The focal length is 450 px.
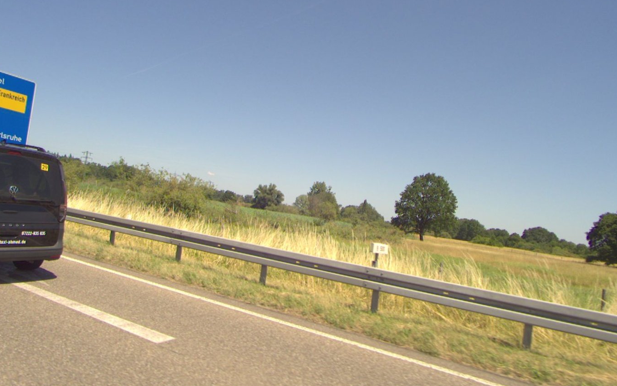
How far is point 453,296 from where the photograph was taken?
6.06 m

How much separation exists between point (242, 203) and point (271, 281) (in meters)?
54.0

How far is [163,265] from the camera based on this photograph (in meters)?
8.02

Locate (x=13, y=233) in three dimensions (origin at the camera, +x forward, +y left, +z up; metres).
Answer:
(4.77, 3.23, -0.42)

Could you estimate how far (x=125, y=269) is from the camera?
779cm

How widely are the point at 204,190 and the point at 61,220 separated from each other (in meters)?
41.0

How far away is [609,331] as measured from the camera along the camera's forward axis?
5.23 meters

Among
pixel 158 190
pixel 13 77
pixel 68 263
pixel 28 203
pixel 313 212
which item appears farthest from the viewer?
pixel 313 212

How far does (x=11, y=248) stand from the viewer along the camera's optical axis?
477 cm

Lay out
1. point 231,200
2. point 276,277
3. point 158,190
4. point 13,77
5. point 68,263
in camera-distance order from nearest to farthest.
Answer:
point 68,263 < point 276,277 < point 13,77 < point 158,190 < point 231,200

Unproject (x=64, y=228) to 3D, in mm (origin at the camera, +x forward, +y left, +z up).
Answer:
(5345, 2975, -413)

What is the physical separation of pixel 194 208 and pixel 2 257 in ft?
124

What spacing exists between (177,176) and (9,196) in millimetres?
39540

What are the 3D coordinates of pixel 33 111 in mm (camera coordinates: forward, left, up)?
(18334, 11503, 3258)

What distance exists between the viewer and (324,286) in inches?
347

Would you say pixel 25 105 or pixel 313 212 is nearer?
pixel 25 105

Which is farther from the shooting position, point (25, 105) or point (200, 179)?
point (200, 179)

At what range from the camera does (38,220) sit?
5.06m

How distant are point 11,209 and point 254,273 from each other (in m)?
5.16

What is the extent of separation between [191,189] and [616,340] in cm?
3971

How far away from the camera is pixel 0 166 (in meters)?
4.69

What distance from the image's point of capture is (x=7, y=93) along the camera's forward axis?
17740mm

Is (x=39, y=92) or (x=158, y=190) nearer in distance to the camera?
(x=39, y=92)
